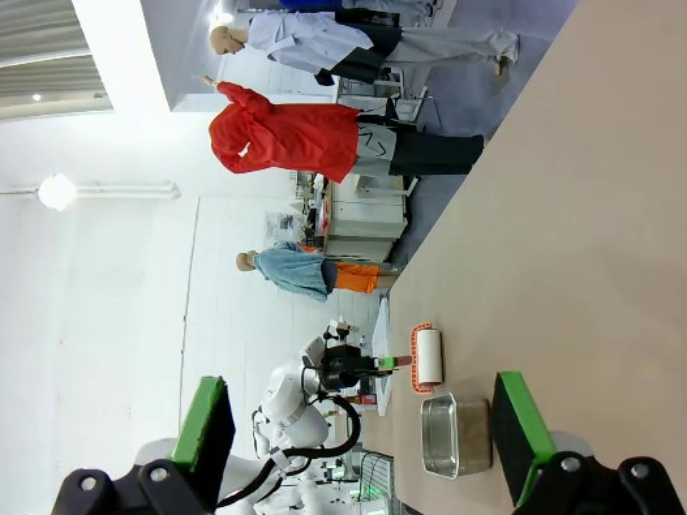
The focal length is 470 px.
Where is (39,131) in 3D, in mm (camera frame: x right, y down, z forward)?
(-2911, -1199, 3760)

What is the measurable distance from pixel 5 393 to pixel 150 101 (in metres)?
3.196

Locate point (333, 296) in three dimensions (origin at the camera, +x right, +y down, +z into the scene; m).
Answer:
(-0.119, 0.442, 5.345)

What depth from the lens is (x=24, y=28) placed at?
296.6 cm

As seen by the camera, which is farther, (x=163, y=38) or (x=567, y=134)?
(x=163, y=38)

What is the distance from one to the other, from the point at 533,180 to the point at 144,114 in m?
4.031

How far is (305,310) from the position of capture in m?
5.166

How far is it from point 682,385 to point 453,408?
383 millimetres

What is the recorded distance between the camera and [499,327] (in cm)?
61.9

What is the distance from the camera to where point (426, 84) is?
4.047 meters

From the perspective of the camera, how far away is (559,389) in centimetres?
45.5

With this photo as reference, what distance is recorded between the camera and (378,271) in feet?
15.783

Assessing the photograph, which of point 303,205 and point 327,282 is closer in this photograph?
point 327,282

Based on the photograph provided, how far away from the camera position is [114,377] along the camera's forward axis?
4255 mm

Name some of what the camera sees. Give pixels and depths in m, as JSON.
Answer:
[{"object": "small steel pan", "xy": [455, 434], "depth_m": 0.606}, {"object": "table", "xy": [604, 200], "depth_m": 0.394}, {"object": "far-off roller", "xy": [428, 356], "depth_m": 0.844}]

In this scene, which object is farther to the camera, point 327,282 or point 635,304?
point 327,282

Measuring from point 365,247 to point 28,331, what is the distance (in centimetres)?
395.4

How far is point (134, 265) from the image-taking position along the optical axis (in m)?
4.724
